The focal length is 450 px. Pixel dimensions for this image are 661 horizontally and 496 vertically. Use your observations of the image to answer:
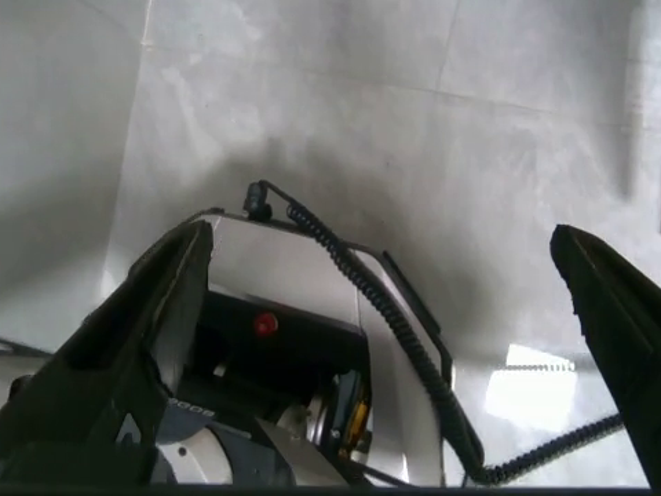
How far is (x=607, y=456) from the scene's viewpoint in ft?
2.24

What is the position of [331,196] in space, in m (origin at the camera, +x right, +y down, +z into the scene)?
(0.002, -0.091, 0.791)

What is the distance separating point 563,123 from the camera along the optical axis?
680 mm

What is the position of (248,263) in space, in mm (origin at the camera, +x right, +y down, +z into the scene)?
(-99, 19, 553)

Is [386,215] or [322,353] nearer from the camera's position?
[322,353]

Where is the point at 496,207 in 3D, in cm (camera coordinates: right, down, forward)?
(26.9, -6.6, 71.4)

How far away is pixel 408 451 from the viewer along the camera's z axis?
0.50 metres

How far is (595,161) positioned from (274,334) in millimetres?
544

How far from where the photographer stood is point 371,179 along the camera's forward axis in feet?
2.52

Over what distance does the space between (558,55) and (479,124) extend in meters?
0.15

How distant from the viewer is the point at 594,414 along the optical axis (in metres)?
0.69

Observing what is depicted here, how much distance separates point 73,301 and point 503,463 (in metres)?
0.83

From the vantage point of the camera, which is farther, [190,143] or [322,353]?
[190,143]

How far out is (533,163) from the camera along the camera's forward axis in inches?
27.39

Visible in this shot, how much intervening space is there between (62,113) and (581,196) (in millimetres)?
842

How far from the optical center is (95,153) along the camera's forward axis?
831 mm

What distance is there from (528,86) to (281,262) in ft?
1.59

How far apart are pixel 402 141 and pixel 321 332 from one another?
1.246 feet

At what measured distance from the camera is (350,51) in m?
0.77

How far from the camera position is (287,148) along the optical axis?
0.81m

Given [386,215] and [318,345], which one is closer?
[318,345]
